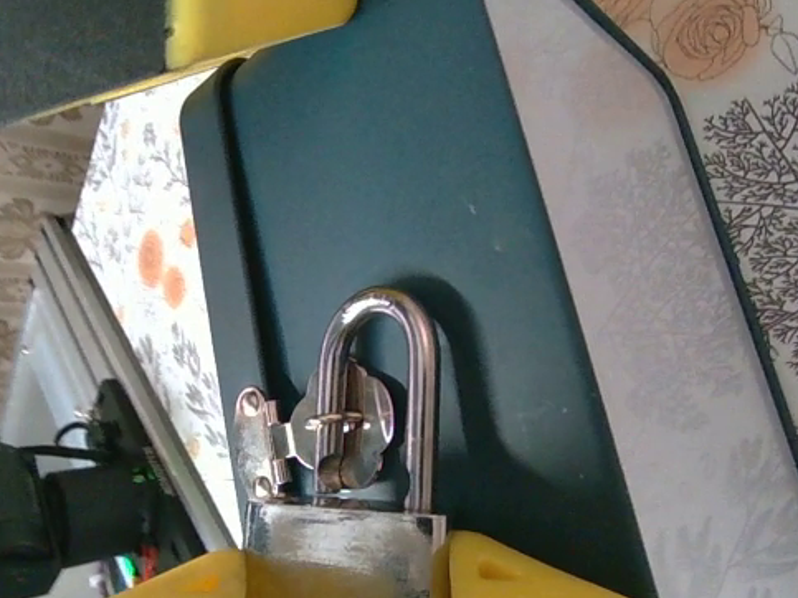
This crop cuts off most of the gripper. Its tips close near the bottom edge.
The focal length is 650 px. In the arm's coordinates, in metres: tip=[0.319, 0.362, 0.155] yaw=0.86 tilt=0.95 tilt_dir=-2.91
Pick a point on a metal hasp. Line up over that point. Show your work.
Metal hasp: pixel (334, 431)
Going straight down, the gripper lands at: (343, 575)
Error right in the picture ≈ -0.007 m
Error up in the picture ≈ 0.020 m
Picture right, in the arm's axes = (cos(yaw), sin(yaw)) = (cos(0.86), sin(0.86)) = (0.652, 0.758)
Picture up, in the arm's axes = (-sin(yaw), cos(yaw)) = (-0.758, 0.652)
Move = error right × picture right + error up × picture up = -0.007 × (0.652, 0.758) + 0.020 × (-0.758, 0.652) = (-0.020, 0.008) m
Goal = tip + move = (0.319, 0.362) + (-0.020, 0.008) = (0.299, 0.370) m
Distance to move = √((-0.020)² + 0.008²) = 0.022 m
Lined up already (within 0.02 m)? 0.022 ≥ 0.02, so no
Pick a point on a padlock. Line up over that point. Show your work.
Padlock: pixel (339, 597)
Going straight down, the gripper lands at: (343, 575)
Error right in the picture ≈ 0.006 m
Error up in the picture ≈ 0.000 m
Picture right, in the arm's axes = (cos(yaw), sin(yaw)) = (cos(0.86), sin(0.86)) = (0.652, 0.758)
Picture up, in the arm's axes = (-sin(yaw), cos(yaw)) = (-0.758, 0.652)
Move = error right × picture right + error up × picture up = 0.006 × (0.652, 0.758) + 0.000 × (-0.758, 0.652) = (0.004, 0.005) m
Goal = tip + move = (0.319, 0.362) + (0.004, 0.005) = (0.323, 0.367) m
Distance to move = √(0.004² + 0.005²) = 0.006 m
Lined up already (within 0.02 m)? 0.006 < 0.02, so yes
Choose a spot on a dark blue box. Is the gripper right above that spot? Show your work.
Dark blue box: pixel (463, 182)
Going straight down, the gripper lands at: (343, 575)
Error right in the picture ≈ 0.012 m
Error up in the picture ≈ 0.058 m
Picture right, in the arm's axes = (cos(yaw), sin(yaw)) = (cos(0.86), sin(0.86)) = (0.652, 0.758)
Picture up, in the arm's axes = (-sin(yaw), cos(yaw)) = (-0.758, 0.652)
Move = error right × picture right + error up × picture up = 0.012 × (0.652, 0.758) + 0.058 × (-0.758, 0.652) = (-0.036, 0.047) m
Goal = tip + move = (0.319, 0.362) + (-0.036, 0.047) = (0.283, 0.409) m
Distance to move = √((-0.036)² + 0.047²) = 0.059 m
Lined up (within 0.02 m)? 0.059 ≥ 0.02, so no
